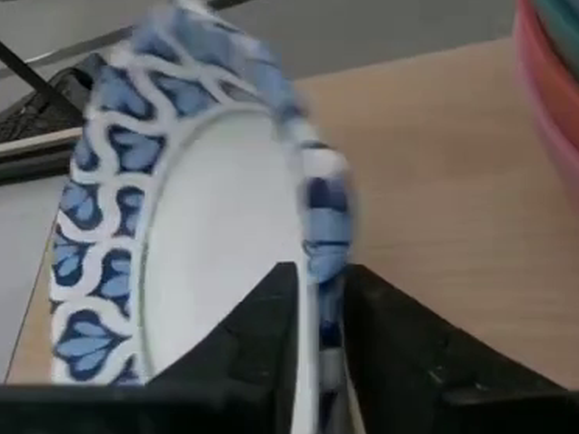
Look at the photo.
Question: Need the farther of point (x=417, y=108) and point (x=463, y=287) from the camera.
Answer: Point (x=417, y=108).

Question: Need depth of point (x=350, y=89) from the camera.
Answer: 28.2 centimeters.

Question: camera to point (x=206, y=73) distance pls
Answer: 15.3 centimeters.

Question: How far off is point (x=508, y=346) from whoever took this picture?
Answer: 19.4 centimeters.

Question: Quick one: depth of point (x=150, y=245)?
Answer: 18.1 centimeters.

Question: Depth to point (x=192, y=235), please.
Answer: 16.9 centimeters.

